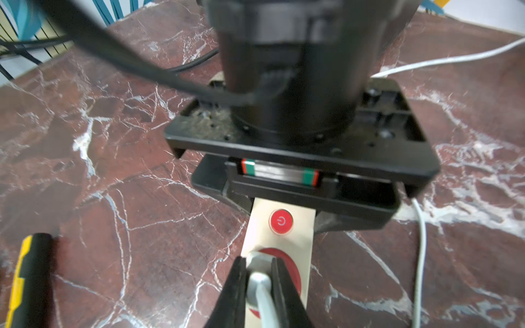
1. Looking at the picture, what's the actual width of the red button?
about 17 mm
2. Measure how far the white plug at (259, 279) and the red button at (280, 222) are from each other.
about 57 mm
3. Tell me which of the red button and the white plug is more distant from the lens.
the red button
